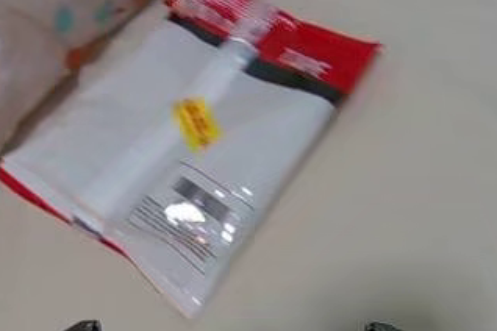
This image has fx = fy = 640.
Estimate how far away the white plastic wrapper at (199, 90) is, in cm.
34.9
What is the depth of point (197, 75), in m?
0.340
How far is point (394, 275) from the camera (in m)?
0.272
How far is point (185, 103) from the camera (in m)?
0.335
